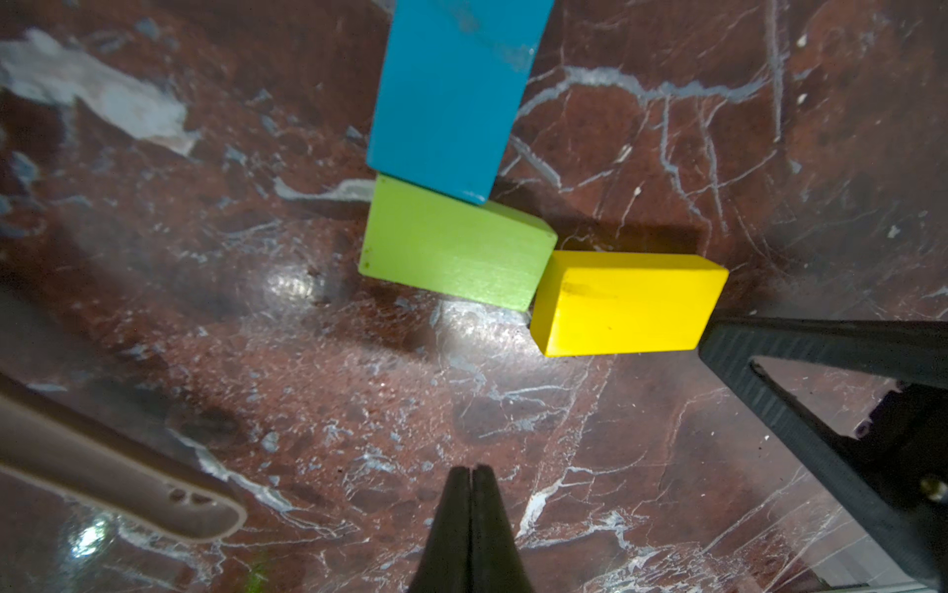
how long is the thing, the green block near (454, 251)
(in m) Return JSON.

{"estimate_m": 0.049}

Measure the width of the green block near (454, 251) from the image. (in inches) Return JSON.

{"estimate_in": 0.9}

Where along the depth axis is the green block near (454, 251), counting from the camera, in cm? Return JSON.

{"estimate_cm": 8.7}

